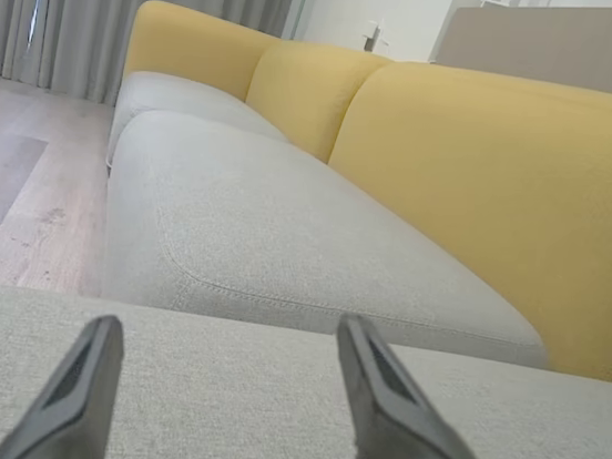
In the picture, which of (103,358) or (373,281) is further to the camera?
(373,281)

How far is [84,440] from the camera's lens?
7.4cm

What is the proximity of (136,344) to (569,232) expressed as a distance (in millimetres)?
722

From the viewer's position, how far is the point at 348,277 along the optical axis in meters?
0.666

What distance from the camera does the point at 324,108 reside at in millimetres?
1804

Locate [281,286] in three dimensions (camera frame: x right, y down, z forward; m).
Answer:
(-0.028, 0.064, 0.599)

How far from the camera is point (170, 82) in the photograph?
2175mm

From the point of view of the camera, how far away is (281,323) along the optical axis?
1.917ft

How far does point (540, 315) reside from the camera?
0.850 metres

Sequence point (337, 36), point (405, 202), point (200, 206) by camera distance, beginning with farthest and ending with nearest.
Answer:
point (337, 36) > point (405, 202) > point (200, 206)

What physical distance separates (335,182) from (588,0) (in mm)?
1033

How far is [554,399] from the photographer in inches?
18.46

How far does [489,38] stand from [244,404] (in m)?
1.654

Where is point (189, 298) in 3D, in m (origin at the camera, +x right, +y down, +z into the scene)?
(-0.122, 0.073, 0.557)

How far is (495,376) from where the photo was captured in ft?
1.593

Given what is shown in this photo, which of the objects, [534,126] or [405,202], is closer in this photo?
[534,126]

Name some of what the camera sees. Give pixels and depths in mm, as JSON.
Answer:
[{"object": "backrest", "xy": [569, 199], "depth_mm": 872}, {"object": "sofa", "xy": [237, 208], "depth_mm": 741}]

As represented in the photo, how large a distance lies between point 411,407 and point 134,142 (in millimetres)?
1177
